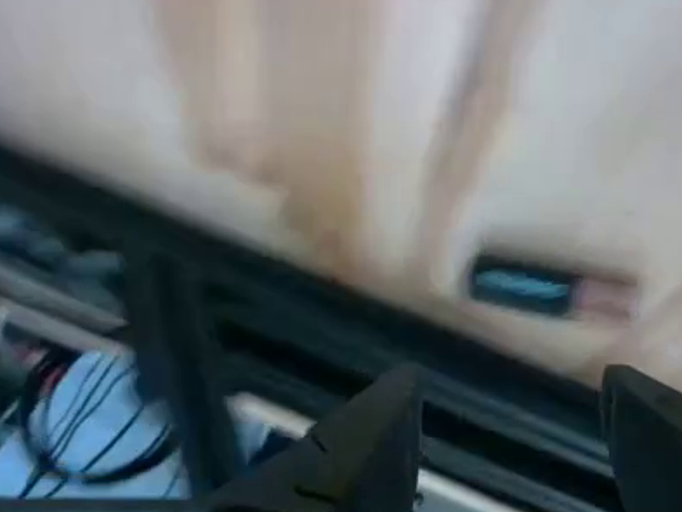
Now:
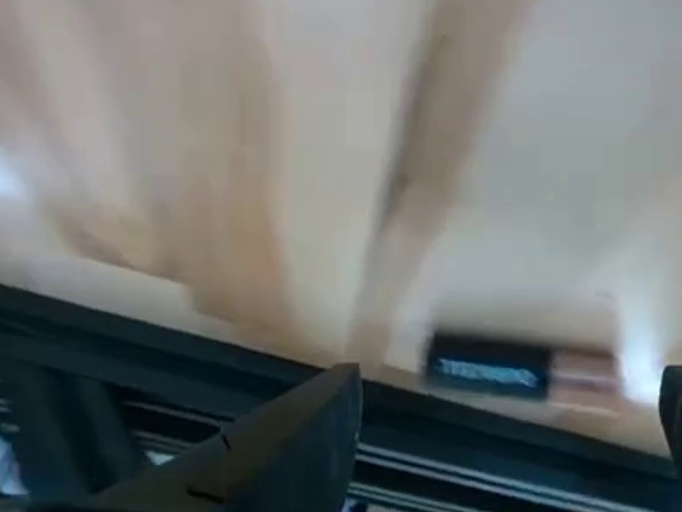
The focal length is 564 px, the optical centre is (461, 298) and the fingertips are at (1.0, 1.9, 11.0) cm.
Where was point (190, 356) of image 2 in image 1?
[272, 271]
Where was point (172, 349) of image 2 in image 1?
[259, 264]
